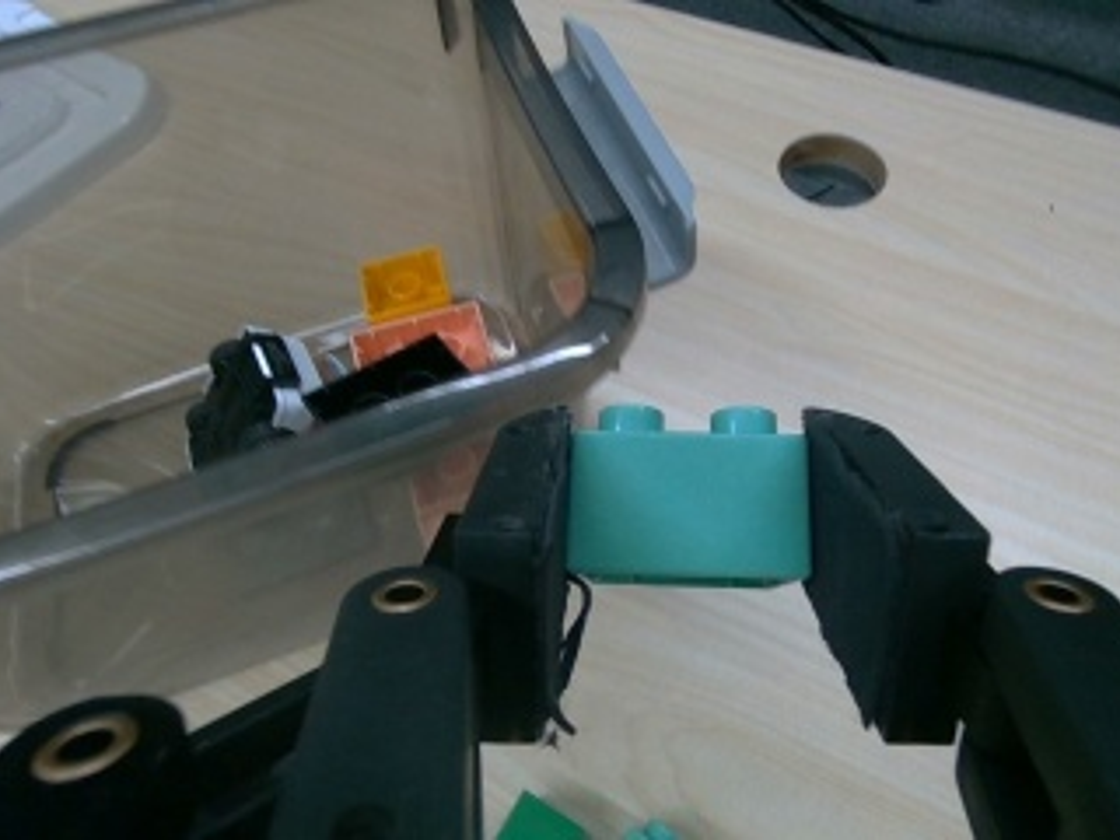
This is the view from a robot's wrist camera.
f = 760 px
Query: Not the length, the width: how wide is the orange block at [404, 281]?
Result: About 3.1 cm
